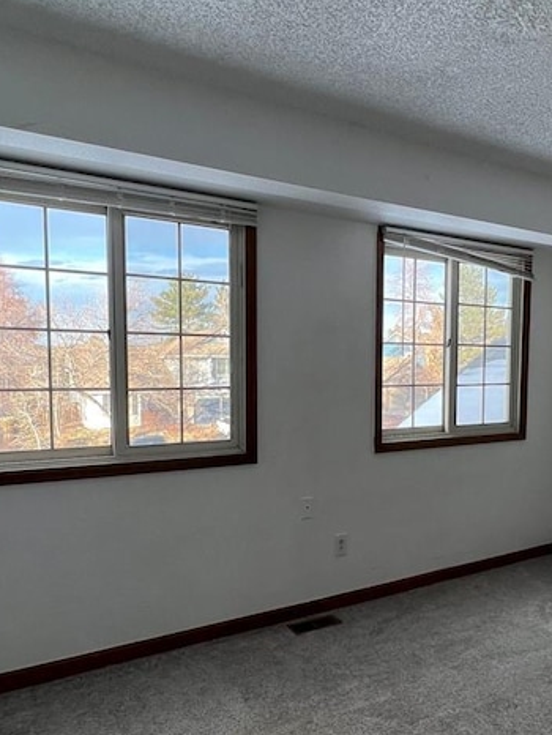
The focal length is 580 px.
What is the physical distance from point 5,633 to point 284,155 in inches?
93.5

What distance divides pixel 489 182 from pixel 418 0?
5.02ft

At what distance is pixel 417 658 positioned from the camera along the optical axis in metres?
2.64

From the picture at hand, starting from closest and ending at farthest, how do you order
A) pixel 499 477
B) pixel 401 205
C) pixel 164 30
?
pixel 164 30, pixel 401 205, pixel 499 477

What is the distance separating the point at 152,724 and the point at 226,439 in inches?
53.4

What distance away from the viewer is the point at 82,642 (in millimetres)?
2637

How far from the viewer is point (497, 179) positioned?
3177 mm

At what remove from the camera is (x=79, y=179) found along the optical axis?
2.62m

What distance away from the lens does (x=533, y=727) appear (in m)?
2.08

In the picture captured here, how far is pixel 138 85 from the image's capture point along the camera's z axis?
2295 millimetres

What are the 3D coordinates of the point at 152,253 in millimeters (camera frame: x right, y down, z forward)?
(-578, -528, 2870)

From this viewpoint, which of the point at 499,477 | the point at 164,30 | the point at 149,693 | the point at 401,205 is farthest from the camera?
the point at 499,477

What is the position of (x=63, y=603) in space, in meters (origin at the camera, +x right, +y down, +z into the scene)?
(-0.95, 1.07, 2.61)

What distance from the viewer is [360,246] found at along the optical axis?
336 centimetres

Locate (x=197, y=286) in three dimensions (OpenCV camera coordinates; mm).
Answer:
(-379, -390, 2982)

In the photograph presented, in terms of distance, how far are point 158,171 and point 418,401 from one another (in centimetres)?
208

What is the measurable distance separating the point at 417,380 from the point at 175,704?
2290 mm

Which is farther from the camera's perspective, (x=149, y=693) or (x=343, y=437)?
(x=343, y=437)

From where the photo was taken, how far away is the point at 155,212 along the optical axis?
9.20 ft

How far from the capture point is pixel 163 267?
290 cm

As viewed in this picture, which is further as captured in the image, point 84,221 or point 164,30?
point 84,221

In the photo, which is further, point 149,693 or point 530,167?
point 530,167

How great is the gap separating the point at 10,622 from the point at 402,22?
2.75 meters
